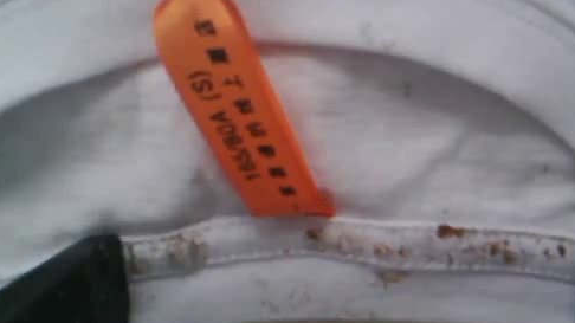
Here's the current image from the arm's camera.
Can you confirm the orange neck tag at <236, 104> lies to the right of the end effector? (yes/no)
It may not be in the frame, in which case answer null.
no
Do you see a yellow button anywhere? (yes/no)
no
